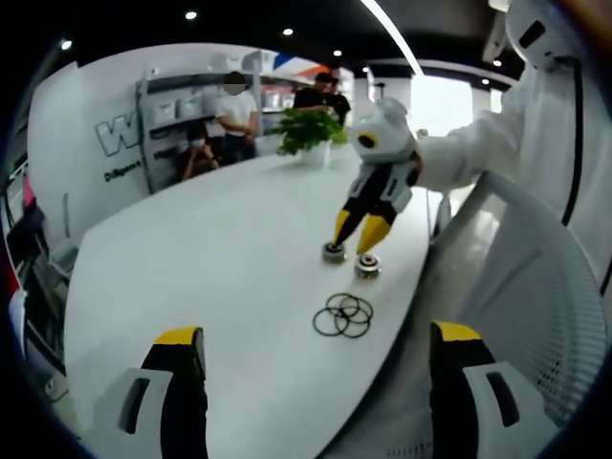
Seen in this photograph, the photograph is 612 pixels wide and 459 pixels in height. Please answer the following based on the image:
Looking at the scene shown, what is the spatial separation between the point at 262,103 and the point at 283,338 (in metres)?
2.847

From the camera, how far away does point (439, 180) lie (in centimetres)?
26.7

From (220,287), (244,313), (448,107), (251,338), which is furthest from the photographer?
(448,107)

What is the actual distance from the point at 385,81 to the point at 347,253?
5580 mm

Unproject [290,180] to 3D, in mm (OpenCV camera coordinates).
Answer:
(-87, -211, 772)

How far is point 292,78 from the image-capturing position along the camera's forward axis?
2354 mm

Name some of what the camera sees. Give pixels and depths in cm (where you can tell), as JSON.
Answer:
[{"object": "white mesh chair", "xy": [536, 287]}, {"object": "potted plant", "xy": [309, 129], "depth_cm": 82.4}]

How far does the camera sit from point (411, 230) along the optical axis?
1.345 ft

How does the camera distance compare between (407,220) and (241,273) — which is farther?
(407,220)

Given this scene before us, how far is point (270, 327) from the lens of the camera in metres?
0.229

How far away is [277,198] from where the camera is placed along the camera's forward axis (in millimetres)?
603

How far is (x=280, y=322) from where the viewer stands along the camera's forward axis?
0.235 m

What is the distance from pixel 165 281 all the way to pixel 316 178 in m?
0.638

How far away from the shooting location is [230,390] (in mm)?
153

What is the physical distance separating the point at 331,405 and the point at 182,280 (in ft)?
0.995

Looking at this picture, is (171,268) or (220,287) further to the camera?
(171,268)

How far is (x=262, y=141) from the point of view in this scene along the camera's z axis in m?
1.363

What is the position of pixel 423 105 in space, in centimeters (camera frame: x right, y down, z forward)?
(264.9, -308.1, 361.3)
